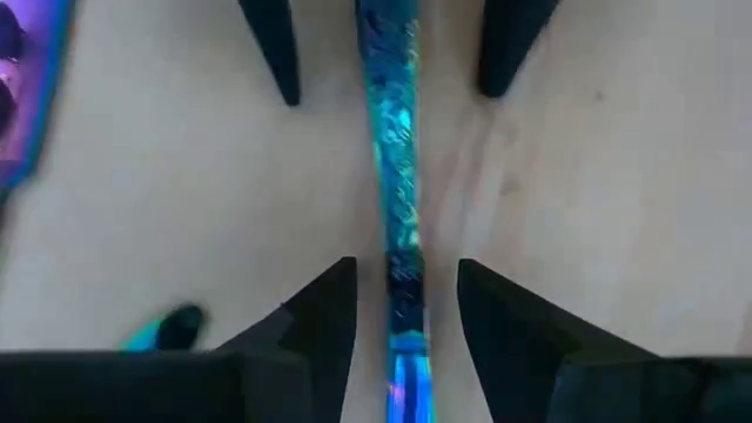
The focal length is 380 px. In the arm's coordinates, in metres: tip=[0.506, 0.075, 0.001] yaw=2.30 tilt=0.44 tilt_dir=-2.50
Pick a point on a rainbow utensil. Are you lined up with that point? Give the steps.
Rainbow utensil: at (382, 35)
Going straight down, the gripper lands at: (409, 274)
Gap right in the picture: about -0.008 m
Gap up in the picture: about 0.070 m
Picture right, in the arm's axes = (cos(yaw), sin(yaw)) = (cos(2.30), sin(2.30)) = (-0.666, 0.746)
Picture up, in the arm's axes = (-sin(yaw), cos(yaw)) = (-0.746, -0.666)
Move = gap right * picture right + gap up * picture up = -0.008 * (-0.666, 0.746) + 0.070 * (-0.746, -0.666) = (-0.047, -0.053) m
Target = tip + move = (0.506, 0.075) + (-0.047, -0.053) = (0.459, 0.022) m
Length of the move = sqrt((-0.047)^2 + (-0.053)^2) = 0.071 m
Lined up (within 0.02 m)? 0.071 >= 0.02, so no
